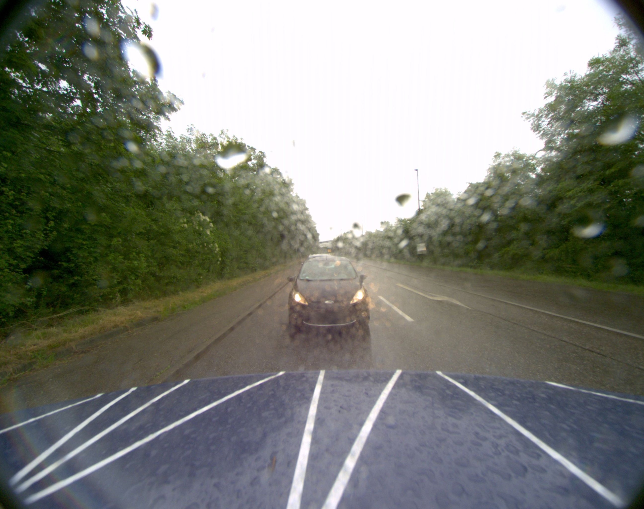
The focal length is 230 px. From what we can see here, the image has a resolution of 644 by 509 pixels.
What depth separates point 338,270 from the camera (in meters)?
6.42

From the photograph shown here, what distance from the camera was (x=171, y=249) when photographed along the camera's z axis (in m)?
7.97

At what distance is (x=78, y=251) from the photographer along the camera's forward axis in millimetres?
4995

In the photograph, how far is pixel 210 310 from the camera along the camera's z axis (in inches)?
282

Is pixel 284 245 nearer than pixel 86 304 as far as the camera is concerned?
No

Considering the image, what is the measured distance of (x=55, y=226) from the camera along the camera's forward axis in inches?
179

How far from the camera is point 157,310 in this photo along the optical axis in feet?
21.4

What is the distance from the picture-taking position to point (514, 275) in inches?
472

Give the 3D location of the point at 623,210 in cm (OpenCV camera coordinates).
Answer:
(1160, -180, 875)

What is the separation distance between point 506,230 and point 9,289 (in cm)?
2180

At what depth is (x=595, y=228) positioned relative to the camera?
8.58 meters

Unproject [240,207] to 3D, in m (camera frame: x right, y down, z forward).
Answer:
(-6.33, -3.78, 17.27)

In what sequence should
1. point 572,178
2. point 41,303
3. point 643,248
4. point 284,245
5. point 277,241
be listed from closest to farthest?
point 41,303
point 643,248
point 572,178
point 284,245
point 277,241

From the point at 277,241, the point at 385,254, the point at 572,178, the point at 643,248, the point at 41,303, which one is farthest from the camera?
the point at 385,254

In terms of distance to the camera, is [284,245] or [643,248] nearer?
[643,248]

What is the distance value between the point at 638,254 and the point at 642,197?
293 centimetres

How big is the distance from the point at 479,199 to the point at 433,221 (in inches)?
143

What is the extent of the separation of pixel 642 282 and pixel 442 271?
8715 millimetres

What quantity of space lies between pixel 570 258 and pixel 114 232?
54.5ft

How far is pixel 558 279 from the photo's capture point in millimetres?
10084

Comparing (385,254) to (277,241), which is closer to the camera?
(277,241)

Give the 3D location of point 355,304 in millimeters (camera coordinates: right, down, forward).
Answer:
(625, 912, 4365)

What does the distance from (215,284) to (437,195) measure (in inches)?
746
